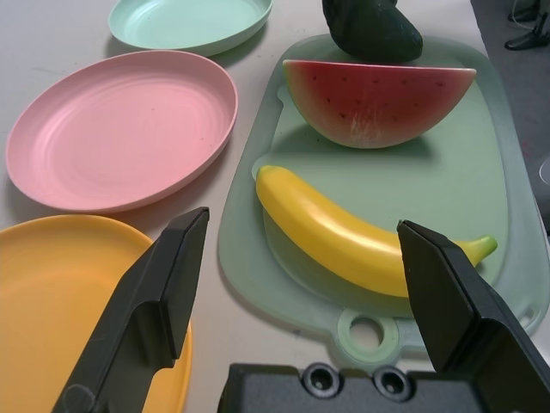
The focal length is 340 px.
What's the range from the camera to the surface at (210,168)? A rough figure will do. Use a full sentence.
The distance from the camera to the surface at (210,168) is 0.29 m.
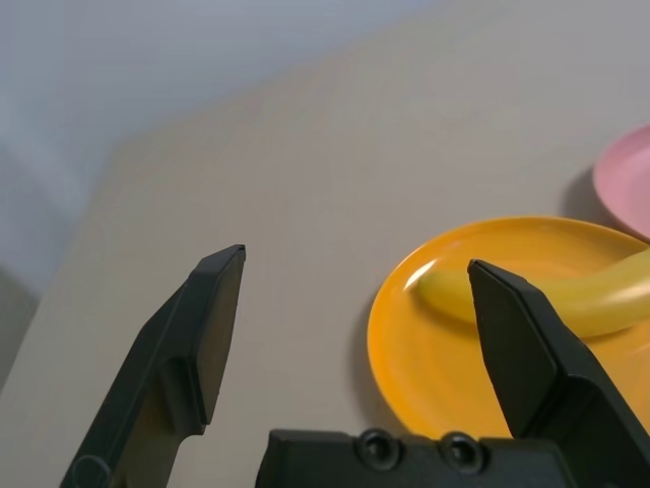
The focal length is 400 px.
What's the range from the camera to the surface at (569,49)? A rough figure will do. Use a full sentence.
The distance from the camera to the surface at (569,49) is 0.50 m.
